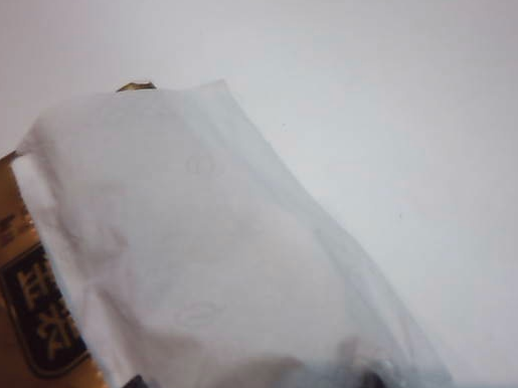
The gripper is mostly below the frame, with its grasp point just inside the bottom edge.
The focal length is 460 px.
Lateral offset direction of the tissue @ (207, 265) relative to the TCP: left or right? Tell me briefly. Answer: Measured against the claw, the tissue @ (207, 265) lies left.
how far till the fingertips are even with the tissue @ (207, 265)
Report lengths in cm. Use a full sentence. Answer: For the fingertips to be even with the tissue @ (207, 265), the arm must advance 3 cm.
